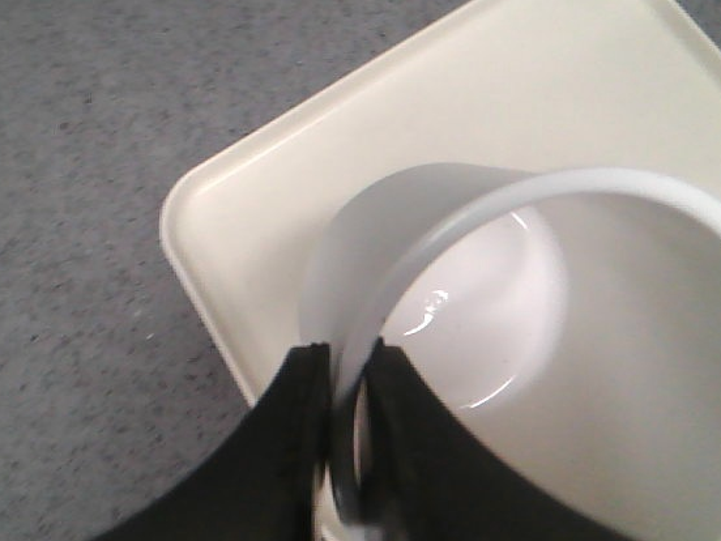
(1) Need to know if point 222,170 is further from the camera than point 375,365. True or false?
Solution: True.
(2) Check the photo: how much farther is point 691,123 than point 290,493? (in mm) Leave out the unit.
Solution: 277
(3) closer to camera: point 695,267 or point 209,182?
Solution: point 695,267
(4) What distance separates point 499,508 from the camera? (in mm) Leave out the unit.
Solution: 70
